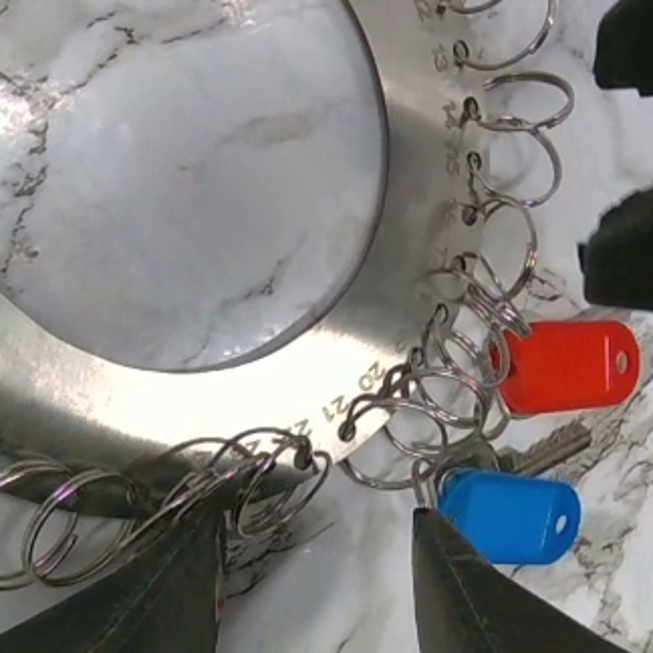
Query: If the left half of the photo were blacked out, could you still see the red key at pixel (575, 363)?
Result: Yes
Query: If the robot was trying to centre the blue key at pixel (520, 520), did its aim overshoot to the left?
Result: Yes
